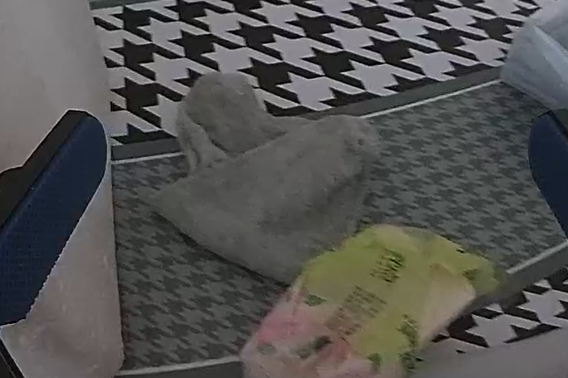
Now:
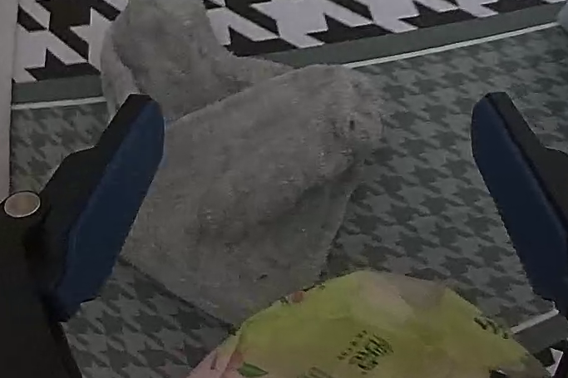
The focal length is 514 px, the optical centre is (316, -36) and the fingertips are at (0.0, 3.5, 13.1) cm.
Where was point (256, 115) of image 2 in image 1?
[295, 149]
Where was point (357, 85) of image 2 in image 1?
[361, 123]
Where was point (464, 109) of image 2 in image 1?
[434, 140]
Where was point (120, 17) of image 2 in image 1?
[185, 96]
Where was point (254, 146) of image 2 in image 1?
[296, 167]
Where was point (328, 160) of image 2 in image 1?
[347, 165]
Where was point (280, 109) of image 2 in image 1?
[311, 144]
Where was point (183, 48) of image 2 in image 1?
[239, 110]
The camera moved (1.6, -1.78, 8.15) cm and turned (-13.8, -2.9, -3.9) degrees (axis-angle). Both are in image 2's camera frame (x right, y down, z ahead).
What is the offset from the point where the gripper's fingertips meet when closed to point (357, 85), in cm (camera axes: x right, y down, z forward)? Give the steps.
Same point in image 1: (361, 123)
Lens distortion: too large to triangulate
Depth by eye: about 15.5 cm
Right of the camera = (x - centre x) * depth / focal length = (357 - 316) * 15.5 / 514 = 1.2 cm
Down from the camera = (y - centre y) * depth / focal length = (85 - (-36)) * 15.5 / 514 = 3.6 cm
Offset = (right, down, depth) - fingertips = (1.2, 3.6, 15.5) - (0.0, 3.5, 13.1) = (1.2, 0.1, 2.4) cm
Between the fingers? no
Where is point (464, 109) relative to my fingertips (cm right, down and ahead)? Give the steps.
Same point in image 1: (434, 140)
Lens distortion: too large to triangulate
Depth by eye: about 16.7 cm
Right of the camera: about 5.1 cm
Down from the camera: about 5.0 cm
Offset = (right, down, depth) - fingertips = (5.1, 5.0, 16.7) - (0.0, 3.5, 13.1) = (5.1, 1.5, 3.6) cm
Between the fingers? no
